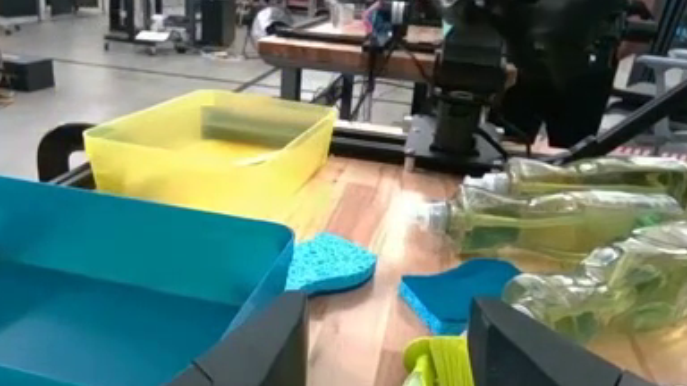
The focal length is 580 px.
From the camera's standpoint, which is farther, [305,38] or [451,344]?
[305,38]

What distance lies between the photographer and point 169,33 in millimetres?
4910

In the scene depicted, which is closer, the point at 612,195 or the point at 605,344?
the point at 605,344

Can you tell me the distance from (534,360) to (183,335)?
33.8cm

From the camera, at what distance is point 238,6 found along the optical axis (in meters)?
4.71

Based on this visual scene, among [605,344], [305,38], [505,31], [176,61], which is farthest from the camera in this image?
[176,61]

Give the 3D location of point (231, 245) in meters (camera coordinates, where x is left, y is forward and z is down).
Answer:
(0.078, 0.404, 0.037)

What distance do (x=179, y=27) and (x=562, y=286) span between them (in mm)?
5063

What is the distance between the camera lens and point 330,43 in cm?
180.8

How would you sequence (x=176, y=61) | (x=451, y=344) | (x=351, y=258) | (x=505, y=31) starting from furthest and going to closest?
1. (x=176, y=61)
2. (x=505, y=31)
3. (x=351, y=258)
4. (x=451, y=344)

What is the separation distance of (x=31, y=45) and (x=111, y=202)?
5.06 m

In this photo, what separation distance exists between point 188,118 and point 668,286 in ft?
1.81

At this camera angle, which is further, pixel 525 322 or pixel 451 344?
pixel 451 344

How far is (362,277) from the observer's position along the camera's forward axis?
0.45 metres

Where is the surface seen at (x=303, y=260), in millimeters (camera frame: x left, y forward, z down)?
(31, 456, 53)

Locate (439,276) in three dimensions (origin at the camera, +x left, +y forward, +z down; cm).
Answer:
(-7.6, 45.6, 6.6)

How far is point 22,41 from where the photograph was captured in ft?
15.70

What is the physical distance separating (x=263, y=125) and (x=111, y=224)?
0.38 metres

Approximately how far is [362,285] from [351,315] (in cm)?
4.6

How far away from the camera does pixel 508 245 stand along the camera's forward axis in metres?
0.51

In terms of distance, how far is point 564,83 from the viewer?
20.93 inches

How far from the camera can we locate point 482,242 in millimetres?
511

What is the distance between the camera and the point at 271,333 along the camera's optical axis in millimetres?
85
